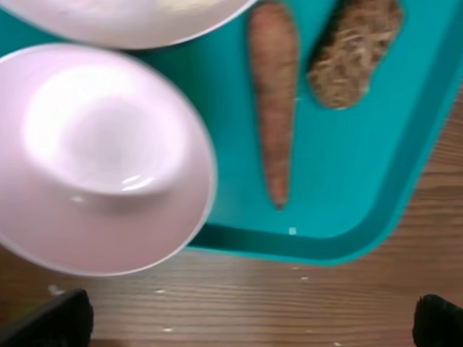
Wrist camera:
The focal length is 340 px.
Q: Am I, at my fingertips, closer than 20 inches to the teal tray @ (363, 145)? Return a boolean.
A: True
